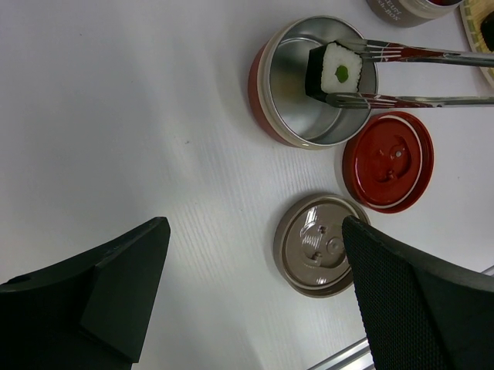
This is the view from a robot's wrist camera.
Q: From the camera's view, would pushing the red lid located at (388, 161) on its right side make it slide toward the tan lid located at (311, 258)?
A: yes
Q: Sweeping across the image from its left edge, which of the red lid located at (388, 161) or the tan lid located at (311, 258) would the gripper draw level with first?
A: the tan lid
